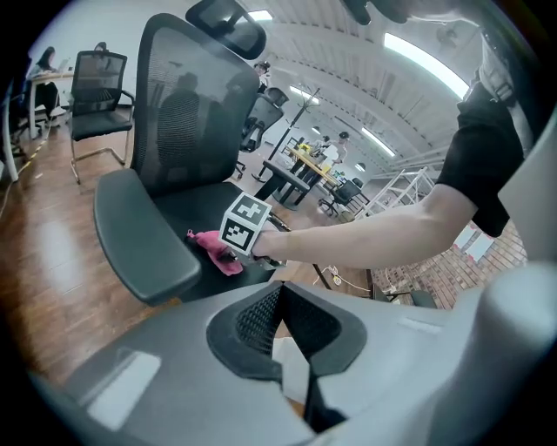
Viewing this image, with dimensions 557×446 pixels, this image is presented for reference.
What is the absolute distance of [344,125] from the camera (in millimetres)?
3644

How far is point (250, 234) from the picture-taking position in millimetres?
214

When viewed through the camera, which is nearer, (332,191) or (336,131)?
(332,191)

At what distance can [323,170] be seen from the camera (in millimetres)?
1554

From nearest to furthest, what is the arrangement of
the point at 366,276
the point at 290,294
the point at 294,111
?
the point at 290,294
the point at 366,276
the point at 294,111

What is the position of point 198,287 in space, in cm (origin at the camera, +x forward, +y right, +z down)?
(25.5, -18.4, 15.0)

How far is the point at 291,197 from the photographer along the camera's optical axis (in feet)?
7.323

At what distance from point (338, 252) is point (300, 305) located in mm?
137

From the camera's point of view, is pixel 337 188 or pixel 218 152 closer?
pixel 218 152

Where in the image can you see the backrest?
(187,105)

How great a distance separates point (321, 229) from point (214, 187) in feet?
1.594

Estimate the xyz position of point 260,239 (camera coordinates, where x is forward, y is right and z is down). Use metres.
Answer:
(0.242, -0.036, 0.033)

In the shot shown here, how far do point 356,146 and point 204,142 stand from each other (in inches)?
202.01

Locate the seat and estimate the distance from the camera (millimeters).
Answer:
(191, 205), 394 millimeters

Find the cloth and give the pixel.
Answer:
(213, 254)

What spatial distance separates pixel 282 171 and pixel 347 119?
16.143 ft

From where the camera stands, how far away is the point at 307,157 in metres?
1.633

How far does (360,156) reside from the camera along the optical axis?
3960 mm

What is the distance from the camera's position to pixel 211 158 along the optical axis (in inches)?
16.68

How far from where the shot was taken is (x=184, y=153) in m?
0.326
